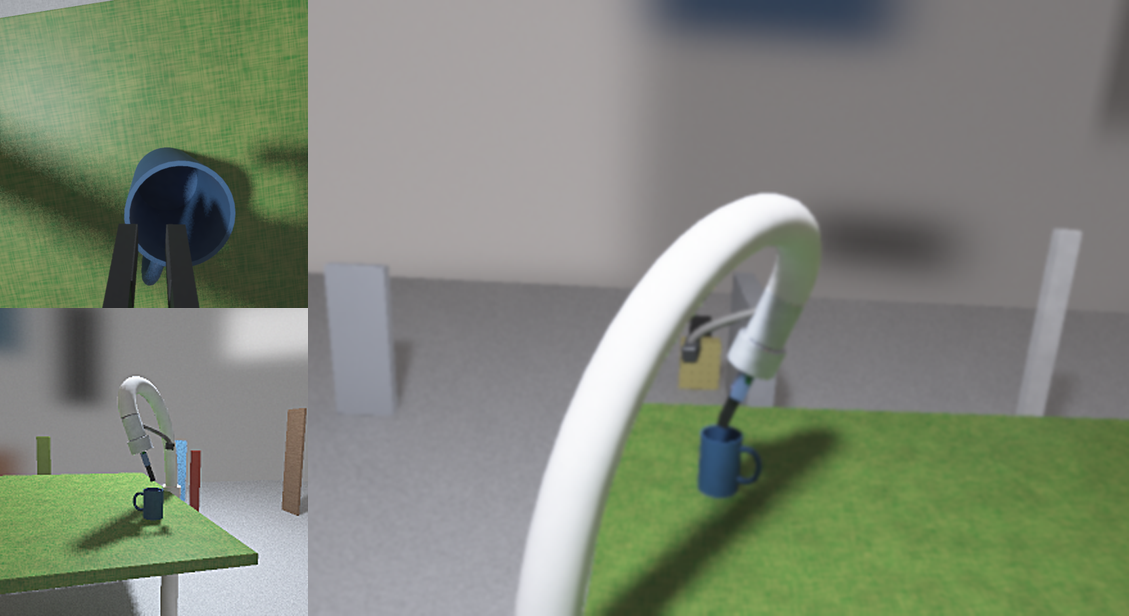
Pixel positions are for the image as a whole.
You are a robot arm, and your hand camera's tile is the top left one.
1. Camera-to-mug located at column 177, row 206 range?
8.9 inches
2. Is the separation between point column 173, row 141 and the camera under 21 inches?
Yes
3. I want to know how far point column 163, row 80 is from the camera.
8.5 inches
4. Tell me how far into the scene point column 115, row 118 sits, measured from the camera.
8.6 inches
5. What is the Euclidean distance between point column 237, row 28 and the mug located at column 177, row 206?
7.2 inches
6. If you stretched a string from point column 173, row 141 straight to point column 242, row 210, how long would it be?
4.0 inches
